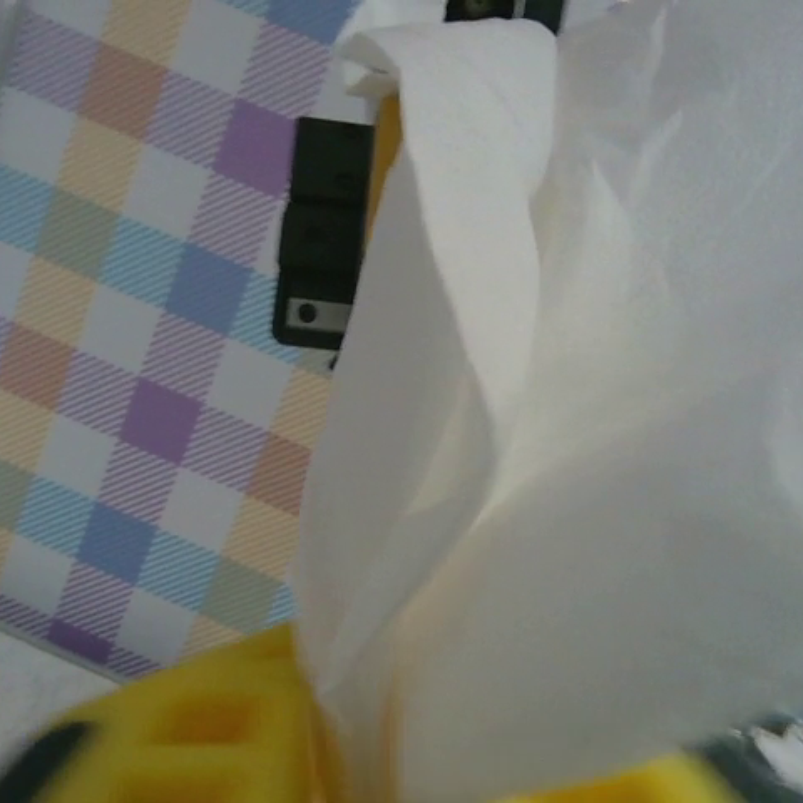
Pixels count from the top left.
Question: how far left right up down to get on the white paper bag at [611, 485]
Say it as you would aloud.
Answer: right by two centimetres, up by four centimetres

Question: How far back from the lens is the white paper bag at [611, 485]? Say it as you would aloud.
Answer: six centimetres

